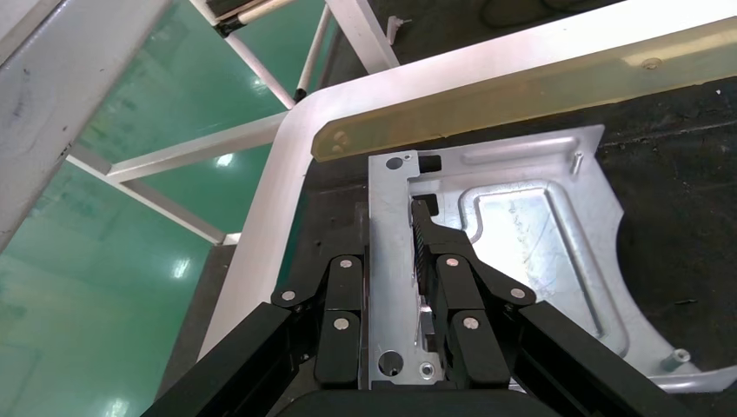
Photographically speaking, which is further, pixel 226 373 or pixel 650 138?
pixel 650 138

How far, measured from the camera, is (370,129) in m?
0.27

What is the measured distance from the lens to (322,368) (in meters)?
0.08

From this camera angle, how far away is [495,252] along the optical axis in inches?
7.17

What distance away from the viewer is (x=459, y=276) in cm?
11.3

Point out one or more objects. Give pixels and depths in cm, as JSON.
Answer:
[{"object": "brass-coloured side strip", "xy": [521, 95], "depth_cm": 23.4}]

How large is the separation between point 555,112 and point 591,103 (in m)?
0.02

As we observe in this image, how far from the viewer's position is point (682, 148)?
0.18 metres

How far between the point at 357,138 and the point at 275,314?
19.4cm

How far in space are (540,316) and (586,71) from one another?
0.19 metres

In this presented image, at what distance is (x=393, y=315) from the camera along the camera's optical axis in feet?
0.43

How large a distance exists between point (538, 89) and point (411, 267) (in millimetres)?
157

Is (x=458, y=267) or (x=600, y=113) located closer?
(x=458, y=267)

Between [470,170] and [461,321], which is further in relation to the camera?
[470,170]

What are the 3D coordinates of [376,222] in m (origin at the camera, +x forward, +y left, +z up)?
(0.161, -0.003, -0.004)

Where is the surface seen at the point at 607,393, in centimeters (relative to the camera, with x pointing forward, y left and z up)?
(7.7, -4.9, -3.7)

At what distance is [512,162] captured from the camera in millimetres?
202

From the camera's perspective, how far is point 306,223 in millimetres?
270
